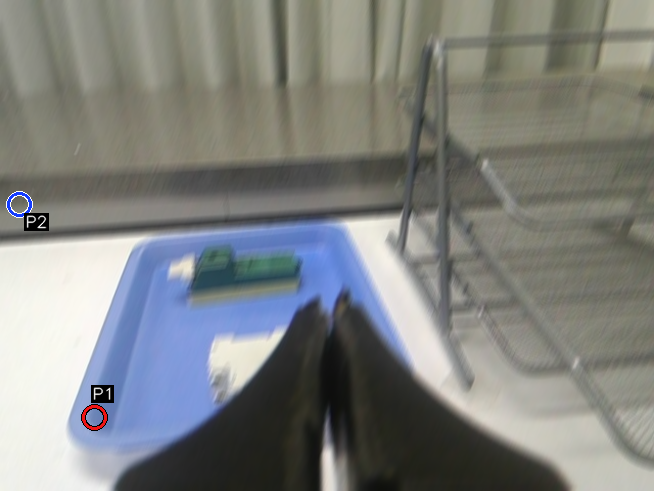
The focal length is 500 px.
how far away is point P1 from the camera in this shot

Approximately 376 millimeters.

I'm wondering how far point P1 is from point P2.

Approximately 426 millimeters.

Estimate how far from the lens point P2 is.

Approximately 682 millimeters.

